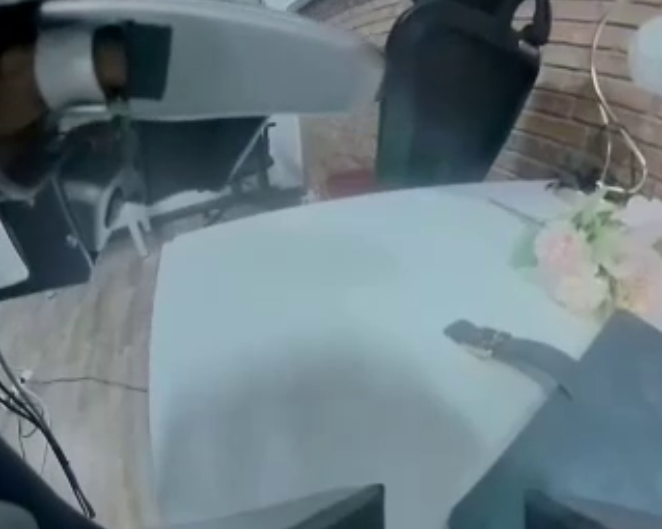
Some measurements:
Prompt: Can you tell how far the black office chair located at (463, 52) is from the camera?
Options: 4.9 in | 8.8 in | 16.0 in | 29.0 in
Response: 16.0 in

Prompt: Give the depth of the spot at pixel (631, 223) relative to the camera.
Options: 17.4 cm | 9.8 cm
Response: 17.4 cm

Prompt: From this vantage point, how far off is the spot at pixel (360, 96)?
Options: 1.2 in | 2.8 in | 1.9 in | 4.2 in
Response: 4.2 in

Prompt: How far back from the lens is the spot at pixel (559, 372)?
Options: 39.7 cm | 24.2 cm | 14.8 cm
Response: 14.8 cm

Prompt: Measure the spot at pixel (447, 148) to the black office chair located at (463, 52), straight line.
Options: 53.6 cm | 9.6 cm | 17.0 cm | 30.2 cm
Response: 17.0 cm

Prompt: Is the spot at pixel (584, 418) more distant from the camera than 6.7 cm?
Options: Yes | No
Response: Yes

